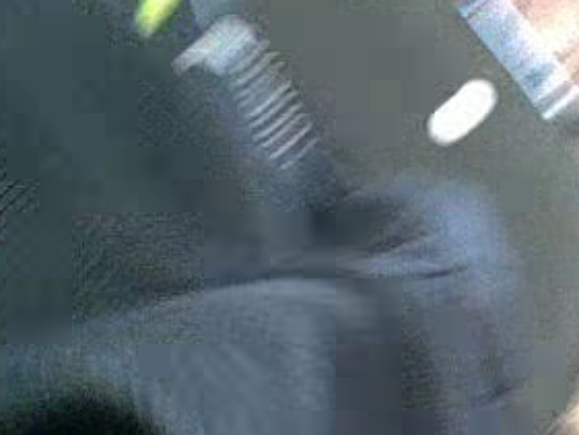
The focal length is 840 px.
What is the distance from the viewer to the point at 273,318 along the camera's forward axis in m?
0.09

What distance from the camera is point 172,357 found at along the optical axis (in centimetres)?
7.2

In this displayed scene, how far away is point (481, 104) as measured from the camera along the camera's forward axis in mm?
356

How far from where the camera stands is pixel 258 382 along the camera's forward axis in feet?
0.26

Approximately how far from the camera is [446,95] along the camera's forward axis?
13.74 inches

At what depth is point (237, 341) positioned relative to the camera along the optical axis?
83 millimetres

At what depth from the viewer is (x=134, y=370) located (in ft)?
0.22
